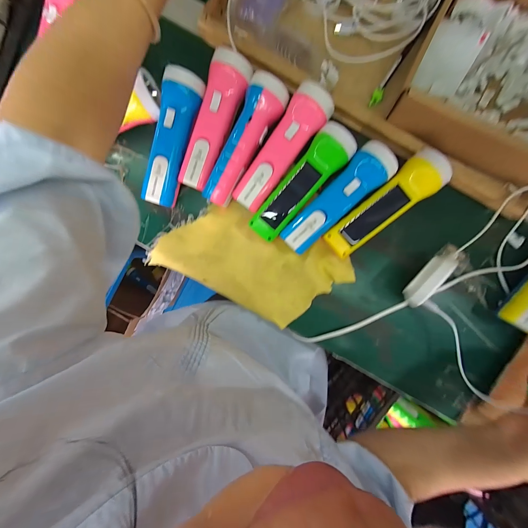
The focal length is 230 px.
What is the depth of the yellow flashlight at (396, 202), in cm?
30.6
